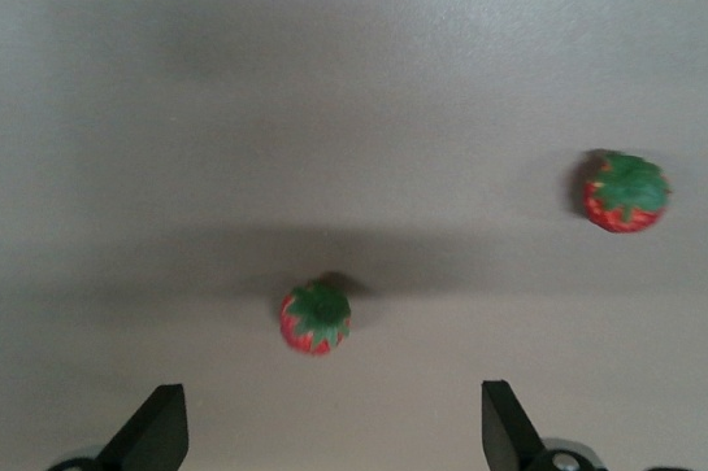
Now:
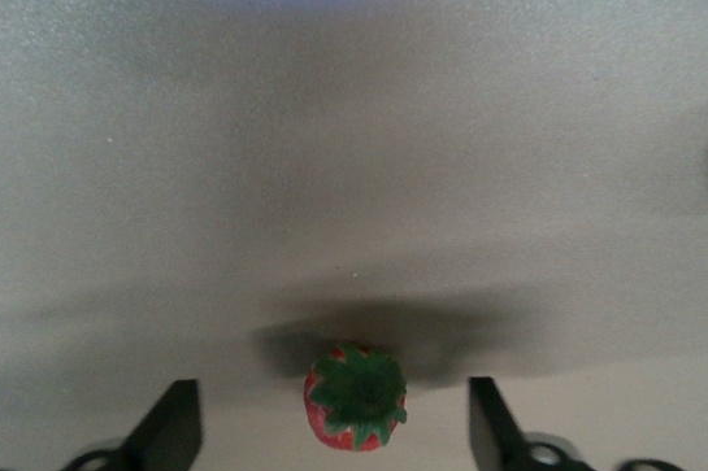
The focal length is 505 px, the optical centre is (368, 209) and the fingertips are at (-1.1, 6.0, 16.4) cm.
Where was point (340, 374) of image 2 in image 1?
[306, 300]
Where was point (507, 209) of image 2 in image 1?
[432, 201]
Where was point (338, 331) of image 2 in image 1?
[307, 273]
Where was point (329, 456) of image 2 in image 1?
[292, 359]
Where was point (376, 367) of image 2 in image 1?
[331, 299]
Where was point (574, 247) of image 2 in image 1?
[473, 232]
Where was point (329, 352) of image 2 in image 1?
[300, 284]
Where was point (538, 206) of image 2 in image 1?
[452, 202]
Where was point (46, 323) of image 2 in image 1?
[88, 253]
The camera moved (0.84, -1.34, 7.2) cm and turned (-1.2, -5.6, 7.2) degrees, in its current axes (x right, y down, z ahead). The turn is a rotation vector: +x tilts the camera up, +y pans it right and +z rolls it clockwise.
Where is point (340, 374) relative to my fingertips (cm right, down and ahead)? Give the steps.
In image 1: (306, 300)
Lens distortion: small
Without the rotation = (306, 300) rotated by (1.2, 5.6, -7.2) degrees = (367, 293)
Parallax in y = 293 − 374 = -81 px
Pixels from centre = 293 − 209 = 84 px
Depth = (focal length × move down − pixels from centre × move ahead) ÷ parallax = (505 × (-1.34) − 84 × 7.2) ÷ (-81) = (-676.7 − 604.8) ÷ (-81) = -1281.5 ÷ (-81) = 15.8 cm
Right of the camera = (x − centre x) × depth ÷ focal length = (340 − 368) × 15.8 ÷ 505 = -0.9 cm
Down from the camera = (y − centre y) × depth ÷ focal length = (374 − 209) × 15.8 ÷ 505 = 5.2 cm
From the fingertips = (right, down, depth) − fingertips = (-0.9, 5.2, 15.8) − (-1.1, 6.0, 16.4) = (0.2, -0.8, -0.6) cm
Would the fingertips close on that exact spot? yes
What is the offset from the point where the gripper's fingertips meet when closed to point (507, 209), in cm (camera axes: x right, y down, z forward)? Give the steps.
In image 1: (432, 201)
Lens distortion: small
Without the rotation = (432, 201) rotated by (1.2, 5.6, -7.2) degrees = (481, 179)
Parallax in y = 179 − 209 = -30 px
Pixels from centre = 179 − 209 = -30 px
Depth = (focal length × move down − pixels from centre × move ahead) ÷ parallax = (505 × (-1.34) − (-30) × 7.2) ÷ (-30) = (-676.7 − (-216)) ÷ (-30) = -460.7 ÷ (-30) = 15.4 cm
Right of the camera = (x − centre x) × depth ÷ focal length = (507 − 368) × 15.4 ÷ 505 = 4.2 cm
Down from the camera = (y − centre y) × depth ÷ focal length = (209 − 209) × 15.4 ÷ 505 = 0.0 cm
From the fingertips = (right, down, depth) − fingertips = (4.2, 0.0, 15.4) − (-1.1, 6.0, 16.4) = (5.3, -6.0, -1.0) cm
Would the fingertips close on that exact spot? no
